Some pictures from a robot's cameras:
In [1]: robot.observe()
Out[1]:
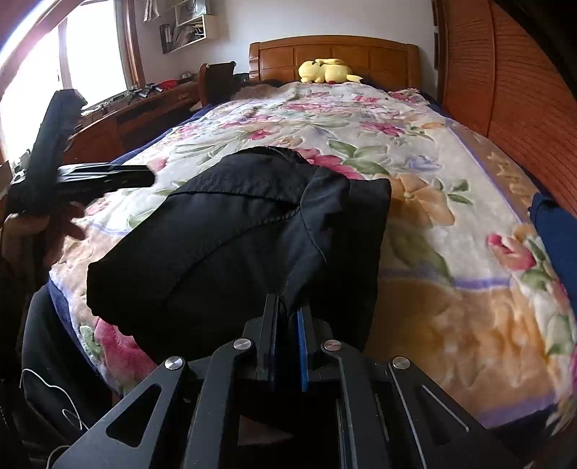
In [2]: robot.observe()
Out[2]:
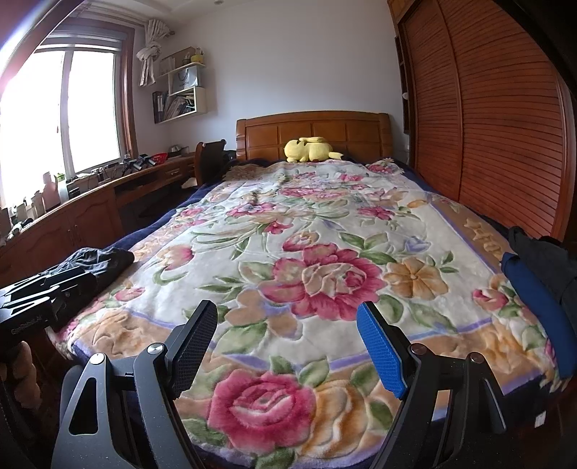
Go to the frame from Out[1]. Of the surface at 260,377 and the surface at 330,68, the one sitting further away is the surface at 330,68.
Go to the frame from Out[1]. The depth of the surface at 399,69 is 1142 millimeters.
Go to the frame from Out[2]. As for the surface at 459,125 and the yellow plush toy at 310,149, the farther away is the yellow plush toy at 310,149.
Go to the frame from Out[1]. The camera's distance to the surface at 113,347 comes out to 175 millimeters.
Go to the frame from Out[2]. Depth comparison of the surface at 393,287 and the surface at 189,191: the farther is the surface at 189,191.
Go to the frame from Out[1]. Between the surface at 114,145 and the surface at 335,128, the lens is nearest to the surface at 335,128.
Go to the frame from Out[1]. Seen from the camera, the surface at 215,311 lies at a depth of 129 millimeters.
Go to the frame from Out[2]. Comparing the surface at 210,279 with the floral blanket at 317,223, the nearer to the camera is the surface at 210,279.
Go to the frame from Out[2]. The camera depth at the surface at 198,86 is 1642 millimeters.
